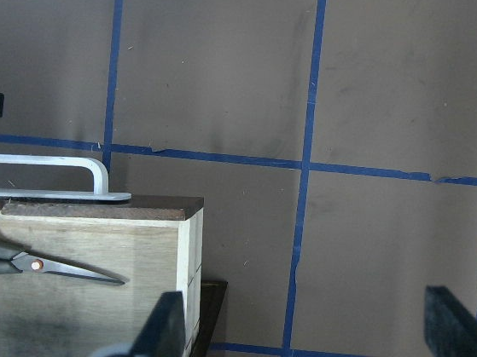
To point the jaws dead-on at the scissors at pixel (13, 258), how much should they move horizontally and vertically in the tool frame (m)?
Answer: left by 0.25 m, down by 0.06 m
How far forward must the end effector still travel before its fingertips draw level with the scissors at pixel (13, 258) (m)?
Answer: 0.20 m
